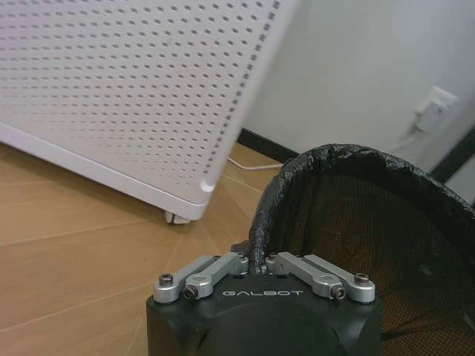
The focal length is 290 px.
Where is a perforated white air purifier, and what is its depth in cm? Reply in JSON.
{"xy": [129, 93], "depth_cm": 48.5}
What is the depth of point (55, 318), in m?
0.39
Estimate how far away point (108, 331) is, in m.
0.40
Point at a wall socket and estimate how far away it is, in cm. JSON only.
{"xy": [433, 109], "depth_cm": 85.7}
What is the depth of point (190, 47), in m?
0.43
